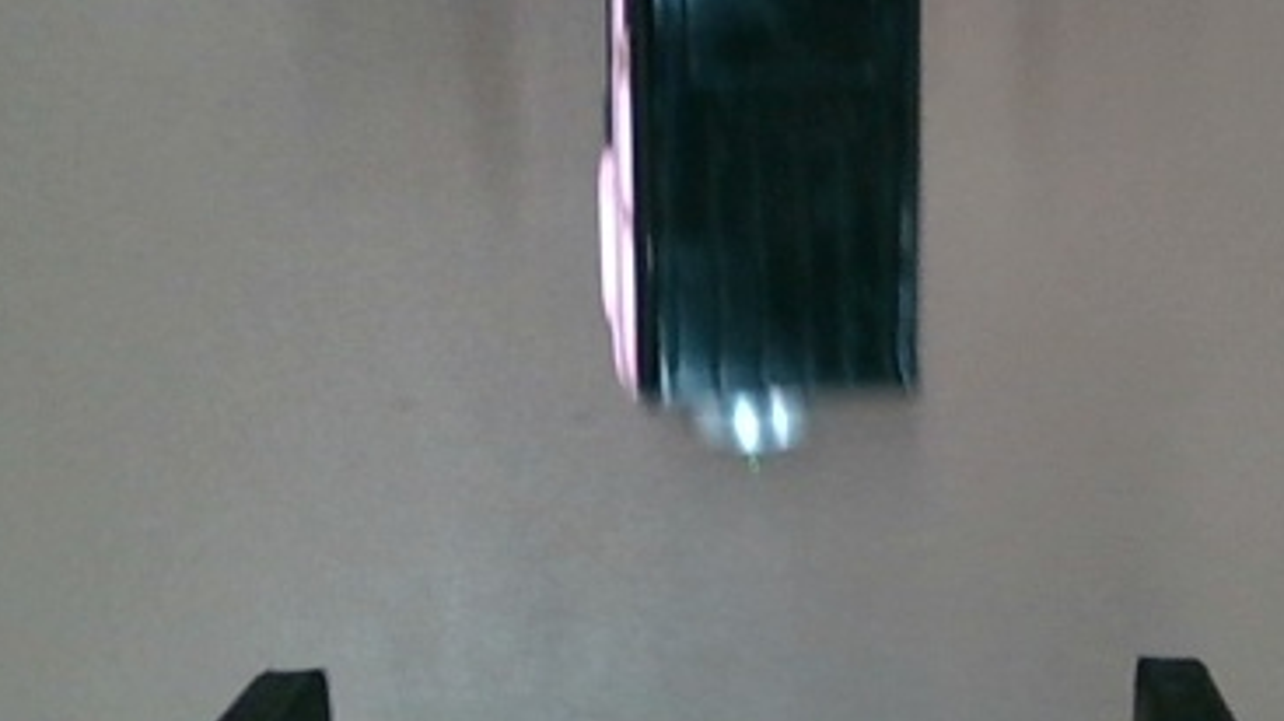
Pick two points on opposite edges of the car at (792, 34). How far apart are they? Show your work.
Actual size ≈ 4.0 cm
Endpoints: (609, 21), (916, 44)
Size in pixels = √((916 - 609)² + (44 - 21)²) = 308 px
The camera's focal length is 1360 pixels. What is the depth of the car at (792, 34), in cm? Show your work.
Depth = focal length × actual size / size in pixels = 1360 × 4.0 / 308 = 17.7 cm
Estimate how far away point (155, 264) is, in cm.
22.9
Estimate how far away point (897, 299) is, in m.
0.182
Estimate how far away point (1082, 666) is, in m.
0.265
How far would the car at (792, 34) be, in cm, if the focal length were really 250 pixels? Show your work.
Depth = focal length × actual size / size in pixels = 250 × 4.0 / 308 = 3.2 cm
